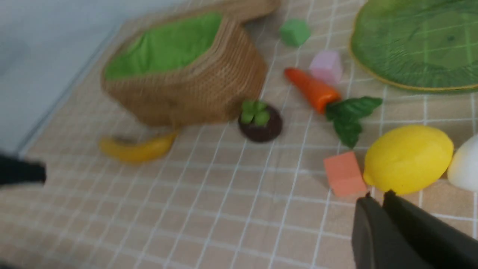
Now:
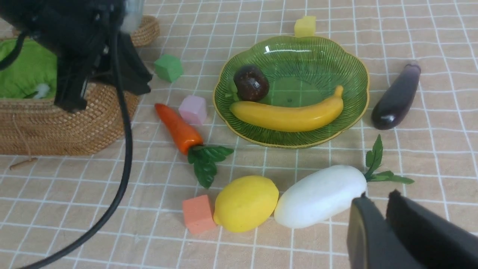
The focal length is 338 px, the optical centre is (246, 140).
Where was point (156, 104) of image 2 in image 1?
[285, 69]
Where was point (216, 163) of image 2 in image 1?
[360, 120]
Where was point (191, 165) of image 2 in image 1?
[329, 123]
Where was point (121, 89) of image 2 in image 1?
moved
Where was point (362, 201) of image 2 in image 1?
on the gripper
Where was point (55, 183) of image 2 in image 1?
[196, 149]
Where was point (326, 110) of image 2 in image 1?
out of view
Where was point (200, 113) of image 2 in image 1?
[335, 67]
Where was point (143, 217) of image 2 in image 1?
[280, 179]
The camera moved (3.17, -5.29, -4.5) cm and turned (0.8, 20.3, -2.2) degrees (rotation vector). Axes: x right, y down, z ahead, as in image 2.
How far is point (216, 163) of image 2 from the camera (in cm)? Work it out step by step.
In image 1: (360, 120)
Lens distortion: small
Without the rotation = (360, 120) rotated by (-0.8, -20.3, 2.2) degrees = (237, 128)
Shift in y = 128 - 163 = -35 px
Pixels from centre = 128 - 140 = -12 px
Depth = (focal length * move down - pixels from centre * move ahead) / shift = (338 * (-5.29) - (-12) * (-4.5)) / (-35) = (-1788.02 - 54) / (-35) = -1842.02 / (-35) = 52.6 cm
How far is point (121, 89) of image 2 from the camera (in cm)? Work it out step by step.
In image 1: it moved, so can't triangulate
Estimated depth ≈ 35.8 cm
